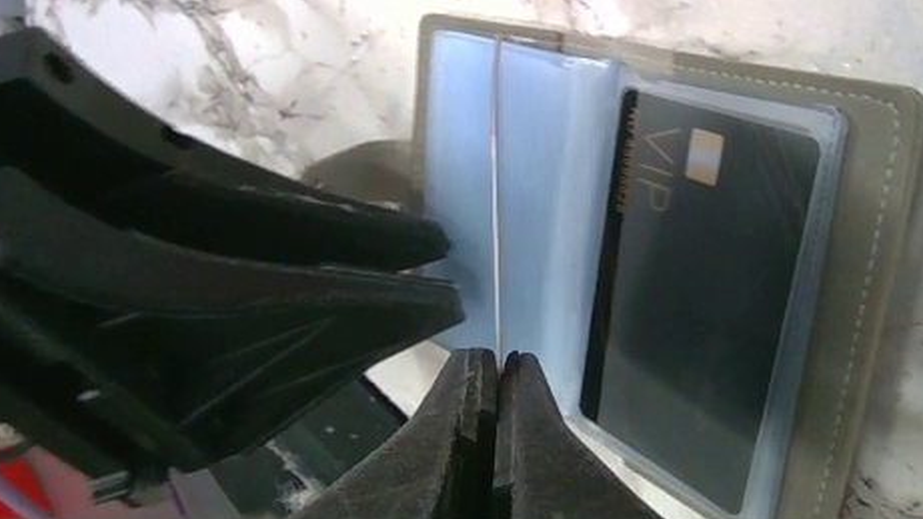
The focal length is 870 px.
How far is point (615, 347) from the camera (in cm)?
21.5
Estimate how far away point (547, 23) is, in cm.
23.3
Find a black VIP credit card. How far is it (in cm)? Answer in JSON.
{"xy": [713, 173], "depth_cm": 18.5}
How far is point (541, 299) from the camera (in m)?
0.236
